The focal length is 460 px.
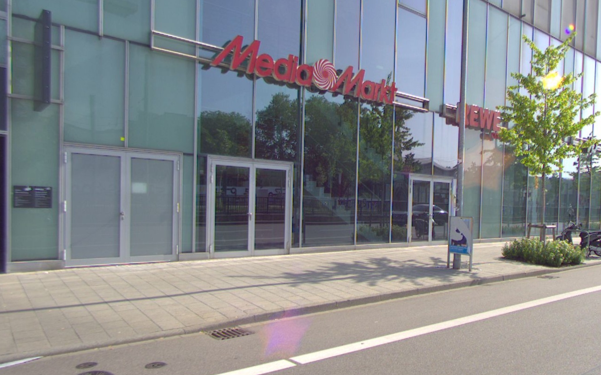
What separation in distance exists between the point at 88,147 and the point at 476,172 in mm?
13465

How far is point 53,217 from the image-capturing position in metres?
9.61

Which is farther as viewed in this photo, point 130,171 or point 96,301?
point 130,171

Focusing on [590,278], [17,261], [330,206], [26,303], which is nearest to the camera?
[26,303]

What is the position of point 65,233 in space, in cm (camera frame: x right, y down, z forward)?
(-462, 89, 971)

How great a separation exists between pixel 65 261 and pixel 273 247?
236 inches

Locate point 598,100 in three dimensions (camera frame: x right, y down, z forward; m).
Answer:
(8.84, -2.51, 13.01)

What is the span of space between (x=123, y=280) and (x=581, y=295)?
8.32m

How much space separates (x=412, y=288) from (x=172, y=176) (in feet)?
19.4

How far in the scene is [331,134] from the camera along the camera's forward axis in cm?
3918

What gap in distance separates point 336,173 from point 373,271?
96.9 ft

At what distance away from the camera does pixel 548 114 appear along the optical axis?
13279 mm

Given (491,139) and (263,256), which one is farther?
(491,139)

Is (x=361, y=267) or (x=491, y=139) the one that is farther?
(x=491, y=139)

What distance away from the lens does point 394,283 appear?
8789mm

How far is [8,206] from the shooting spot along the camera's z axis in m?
9.17

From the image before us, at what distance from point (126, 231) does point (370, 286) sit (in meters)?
5.40

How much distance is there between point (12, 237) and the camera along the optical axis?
9242 millimetres

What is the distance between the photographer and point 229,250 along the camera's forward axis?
13.5 metres

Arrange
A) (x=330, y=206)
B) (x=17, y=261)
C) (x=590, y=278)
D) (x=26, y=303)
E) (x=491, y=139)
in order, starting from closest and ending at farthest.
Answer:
(x=26, y=303), (x=17, y=261), (x=590, y=278), (x=491, y=139), (x=330, y=206)

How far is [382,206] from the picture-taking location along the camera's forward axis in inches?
761

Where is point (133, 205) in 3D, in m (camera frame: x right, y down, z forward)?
(-3.57, 0.39, 10.44)

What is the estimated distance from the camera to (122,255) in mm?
10279
